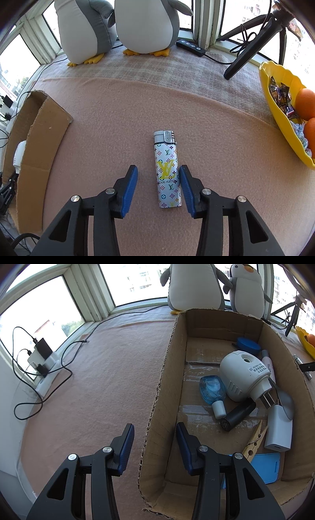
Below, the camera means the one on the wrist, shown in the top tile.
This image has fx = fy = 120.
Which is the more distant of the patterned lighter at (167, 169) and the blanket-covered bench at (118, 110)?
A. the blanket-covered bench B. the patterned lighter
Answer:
A.
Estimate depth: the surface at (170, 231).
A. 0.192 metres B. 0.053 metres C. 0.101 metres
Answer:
C.
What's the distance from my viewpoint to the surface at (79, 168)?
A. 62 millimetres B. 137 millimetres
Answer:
B.
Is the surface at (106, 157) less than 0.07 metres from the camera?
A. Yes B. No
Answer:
B.
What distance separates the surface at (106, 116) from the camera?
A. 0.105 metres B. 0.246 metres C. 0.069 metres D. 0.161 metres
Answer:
D.
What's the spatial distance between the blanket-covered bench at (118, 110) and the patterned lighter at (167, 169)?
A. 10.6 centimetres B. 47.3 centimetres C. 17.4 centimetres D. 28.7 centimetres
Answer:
A.
